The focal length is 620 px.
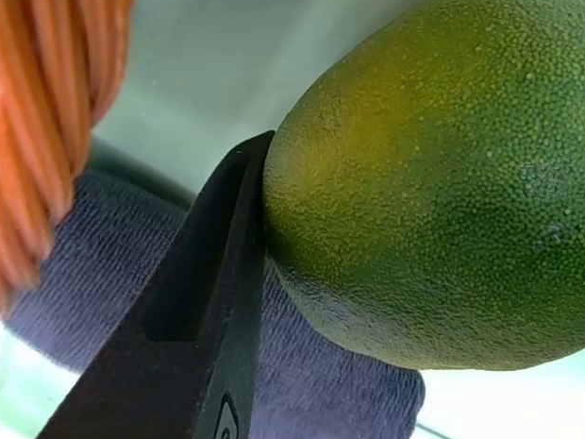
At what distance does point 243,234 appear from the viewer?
10.3 cm

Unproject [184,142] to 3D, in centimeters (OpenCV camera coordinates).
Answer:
(-3.0, -2.2, 18.2)

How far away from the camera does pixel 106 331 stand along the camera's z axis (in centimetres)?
16.9

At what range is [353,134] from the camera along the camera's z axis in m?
0.09

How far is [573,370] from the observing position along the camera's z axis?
194 millimetres

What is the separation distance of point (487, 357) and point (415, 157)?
0.04 meters

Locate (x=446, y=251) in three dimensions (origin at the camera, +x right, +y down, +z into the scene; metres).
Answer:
(0.022, 0.005, 0.088)

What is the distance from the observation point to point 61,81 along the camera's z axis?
0.07 metres

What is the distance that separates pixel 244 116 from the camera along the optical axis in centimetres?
16.8

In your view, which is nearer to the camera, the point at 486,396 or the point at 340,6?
the point at 340,6

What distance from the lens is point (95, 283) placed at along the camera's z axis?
16.5 cm

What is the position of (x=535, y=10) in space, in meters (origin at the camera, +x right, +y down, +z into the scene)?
(0.036, -0.031, 0.085)

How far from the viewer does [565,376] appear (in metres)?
0.20

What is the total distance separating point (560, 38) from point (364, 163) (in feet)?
0.11

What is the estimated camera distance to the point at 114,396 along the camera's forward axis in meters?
0.08

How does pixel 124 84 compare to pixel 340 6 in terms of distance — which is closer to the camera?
pixel 340 6

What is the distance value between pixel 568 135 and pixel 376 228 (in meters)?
0.03

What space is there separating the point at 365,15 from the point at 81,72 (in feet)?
0.28

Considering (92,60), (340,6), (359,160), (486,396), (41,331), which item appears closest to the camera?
(92,60)

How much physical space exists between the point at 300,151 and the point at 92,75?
1.50 inches

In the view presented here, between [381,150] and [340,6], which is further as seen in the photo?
[340,6]

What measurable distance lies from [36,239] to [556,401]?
0.612 feet

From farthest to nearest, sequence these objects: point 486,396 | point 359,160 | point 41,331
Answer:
1. point 486,396
2. point 41,331
3. point 359,160
